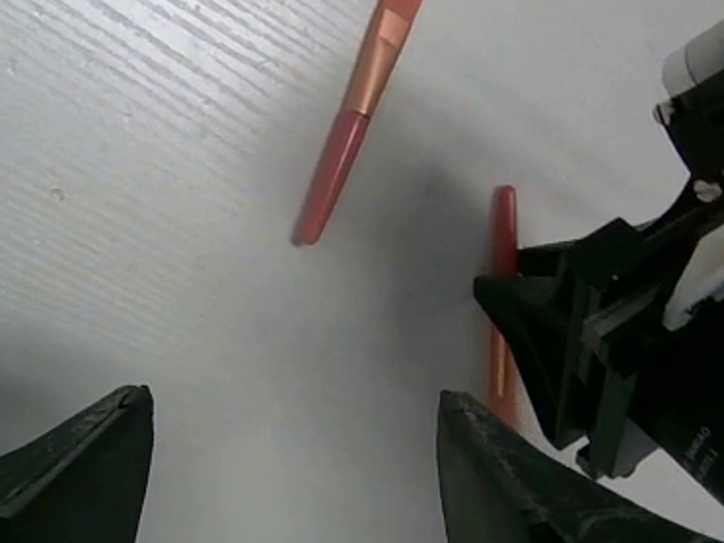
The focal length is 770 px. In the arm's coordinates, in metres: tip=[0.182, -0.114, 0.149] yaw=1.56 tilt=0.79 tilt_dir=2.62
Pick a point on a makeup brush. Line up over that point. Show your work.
Makeup brush: at (399, 0)
Spot straight below the gripper: (136, 290)
Gap right in the picture ≈ 0.100 m
Gap up in the picture ≈ 0.103 m
Picture right, in the arm's axes = (cos(yaw), sin(yaw)) = (cos(1.56), sin(1.56)) = (0.011, 1.000)
Picture up, in the arm's axes = (-sin(yaw), cos(yaw)) = (-1.000, 0.011)
Move = gap right × picture right + gap up × picture up = 0.100 × (0.011, 1.000) + 0.103 × (-1.000, 0.011) = (-0.102, 0.101) m
Target = tip + move = (0.182, -0.114) + (-0.102, 0.101) = (0.080, -0.013) m
Distance to move = √((-0.102)² + 0.101²) = 0.144 m
Already lined up (within 0.02 m)? 0.144 ≥ 0.02, so no
